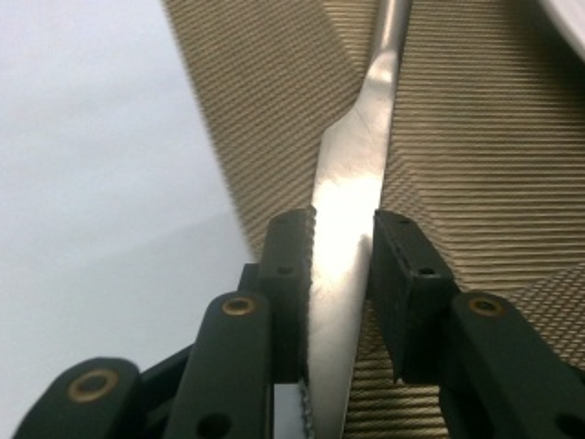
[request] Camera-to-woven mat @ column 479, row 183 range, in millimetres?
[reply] approximately 126 mm
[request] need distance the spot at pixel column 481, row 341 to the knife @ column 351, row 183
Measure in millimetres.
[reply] approximately 52 mm
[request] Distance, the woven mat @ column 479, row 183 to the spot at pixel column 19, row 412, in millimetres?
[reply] approximately 143 mm
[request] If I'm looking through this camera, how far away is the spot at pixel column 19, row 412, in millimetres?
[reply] approximately 98 mm
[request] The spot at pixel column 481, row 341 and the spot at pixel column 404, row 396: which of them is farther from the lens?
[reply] the spot at pixel column 404, row 396
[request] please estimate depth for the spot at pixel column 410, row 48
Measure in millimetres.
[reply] approximately 142 mm
